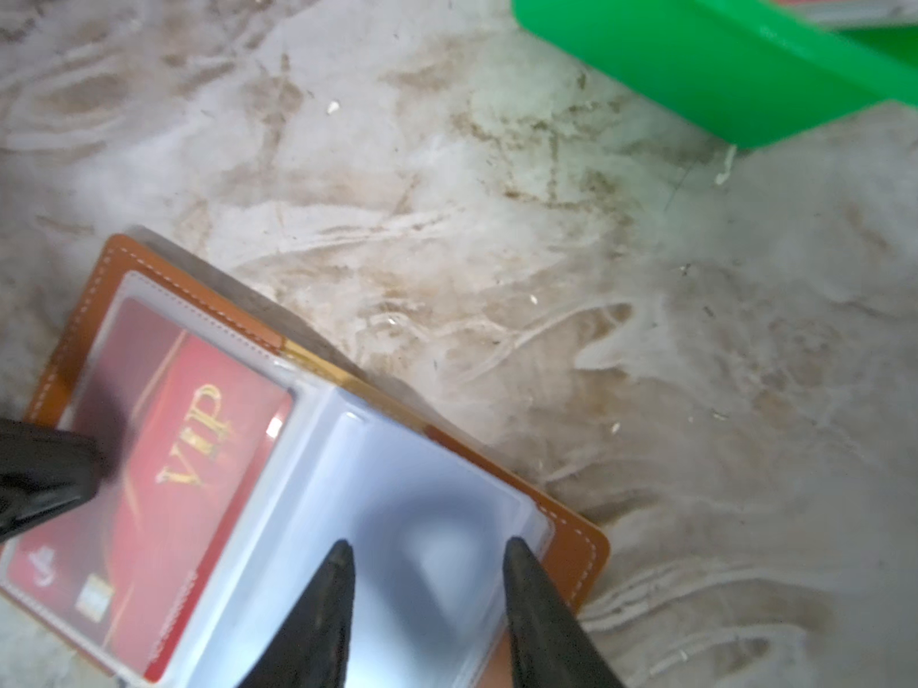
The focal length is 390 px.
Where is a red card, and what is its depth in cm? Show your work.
Position in the image: (183, 414)
Edge pixels: (73, 628), (212, 345)
Span in pixels = √((212 − 73)² + (628 − 345)²) = 315 px
Physical span ≈ 8.5 cm
Distance from the camera = focal length × physical span / span in pixels = 390 × 8.5 / 315 = 10.5 cm
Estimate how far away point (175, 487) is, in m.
0.10
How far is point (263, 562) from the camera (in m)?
0.11
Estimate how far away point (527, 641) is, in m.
0.08
